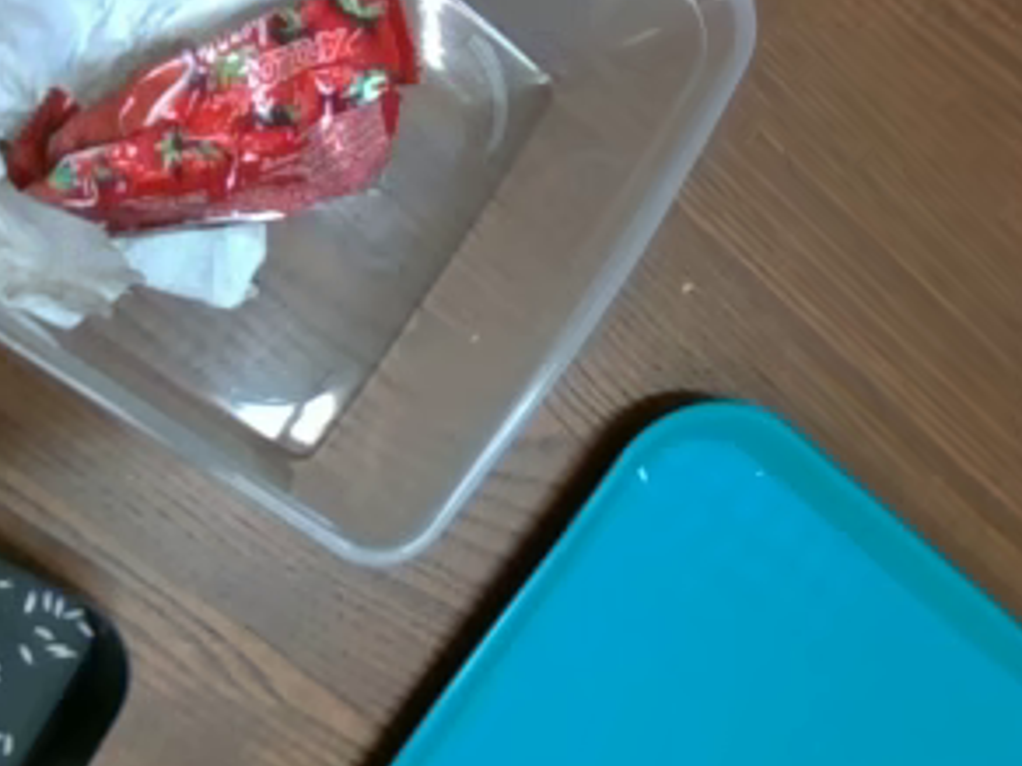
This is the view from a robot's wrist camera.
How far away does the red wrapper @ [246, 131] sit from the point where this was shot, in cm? Approximately 30.7 centimeters.
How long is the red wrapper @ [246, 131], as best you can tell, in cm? Roughly 11.2 centimeters at its longest.
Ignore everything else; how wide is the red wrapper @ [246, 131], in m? My estimate is 0.048 meters.
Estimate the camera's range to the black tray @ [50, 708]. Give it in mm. That's 369 millimeters.
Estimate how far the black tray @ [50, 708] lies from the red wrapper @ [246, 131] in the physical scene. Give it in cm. That's roughly 19.4 centimeters.
